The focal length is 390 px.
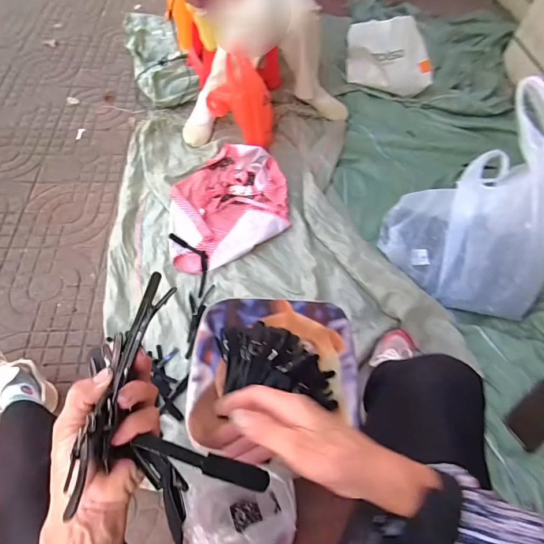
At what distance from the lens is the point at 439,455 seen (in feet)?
1.356

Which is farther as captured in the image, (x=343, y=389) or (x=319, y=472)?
(x=343, y=389)

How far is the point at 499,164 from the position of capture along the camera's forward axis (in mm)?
1226

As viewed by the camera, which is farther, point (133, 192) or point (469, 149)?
point (469, 149)

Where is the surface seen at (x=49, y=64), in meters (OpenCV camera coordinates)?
(-0.923, -0.861, 1.602)

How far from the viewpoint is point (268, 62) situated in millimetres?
1545

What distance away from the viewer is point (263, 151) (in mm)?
1254

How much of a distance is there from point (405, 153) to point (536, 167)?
22.01 inches

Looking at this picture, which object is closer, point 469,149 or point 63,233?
point 63,233

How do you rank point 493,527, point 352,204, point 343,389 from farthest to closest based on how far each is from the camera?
point 352,204 → point 343,389 → point 493,527

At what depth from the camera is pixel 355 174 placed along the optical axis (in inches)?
49.92

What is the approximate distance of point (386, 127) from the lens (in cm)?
145.8

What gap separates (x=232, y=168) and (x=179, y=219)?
0.284 metres

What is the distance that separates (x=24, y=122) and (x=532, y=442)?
1.801 meters

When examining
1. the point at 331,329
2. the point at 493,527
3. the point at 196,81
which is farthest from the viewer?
the point at 196,81

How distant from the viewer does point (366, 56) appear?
4.762ft

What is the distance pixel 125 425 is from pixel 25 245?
0.980 m

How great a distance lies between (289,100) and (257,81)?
38.8 centimetres

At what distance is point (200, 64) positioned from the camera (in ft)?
4.927

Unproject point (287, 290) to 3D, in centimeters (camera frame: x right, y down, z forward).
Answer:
(4.0, 4.9, 101.0)

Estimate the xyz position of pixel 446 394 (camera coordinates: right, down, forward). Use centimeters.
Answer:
(19.8, 13.9, 43.9)

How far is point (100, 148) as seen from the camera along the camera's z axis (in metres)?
1.316

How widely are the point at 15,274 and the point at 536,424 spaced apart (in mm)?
1332
